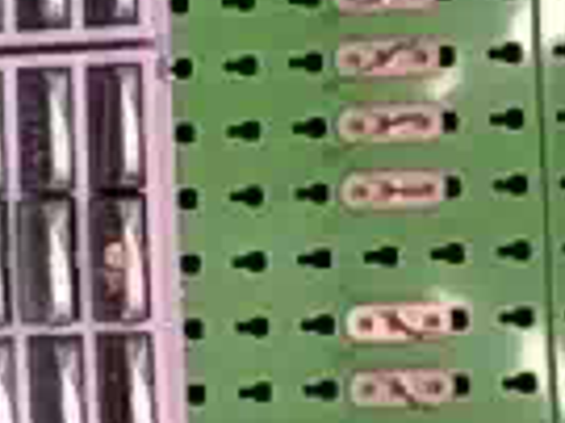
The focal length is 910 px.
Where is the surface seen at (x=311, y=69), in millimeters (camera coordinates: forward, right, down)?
(713, 21, -112)

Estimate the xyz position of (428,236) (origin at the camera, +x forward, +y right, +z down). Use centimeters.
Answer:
(70.1, 10.9, 1.8)

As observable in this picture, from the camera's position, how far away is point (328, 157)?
0.696 m

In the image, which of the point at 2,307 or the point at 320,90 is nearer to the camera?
the point at 2,307

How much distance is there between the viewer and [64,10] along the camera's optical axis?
532mm

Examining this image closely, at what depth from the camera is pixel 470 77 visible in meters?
0.699

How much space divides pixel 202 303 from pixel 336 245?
0.111 meters

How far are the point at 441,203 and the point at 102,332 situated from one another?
29.0cm

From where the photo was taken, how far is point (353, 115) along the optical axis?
69.5cm

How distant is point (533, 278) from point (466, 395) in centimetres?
10.2

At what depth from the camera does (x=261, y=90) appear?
2.271ft

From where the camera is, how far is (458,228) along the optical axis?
2.302ft

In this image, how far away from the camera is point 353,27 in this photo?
69.3 centimetres

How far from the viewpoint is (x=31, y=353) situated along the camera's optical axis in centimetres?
53.5

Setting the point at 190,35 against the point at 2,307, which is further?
the point at 190,35

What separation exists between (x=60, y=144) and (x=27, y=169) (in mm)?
27

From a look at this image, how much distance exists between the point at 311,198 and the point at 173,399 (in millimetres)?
205

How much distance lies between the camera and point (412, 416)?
70.3 cm

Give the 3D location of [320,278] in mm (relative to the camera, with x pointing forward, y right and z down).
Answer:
(698, 27, 50)

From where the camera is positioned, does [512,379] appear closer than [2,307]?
No

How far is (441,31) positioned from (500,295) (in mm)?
204
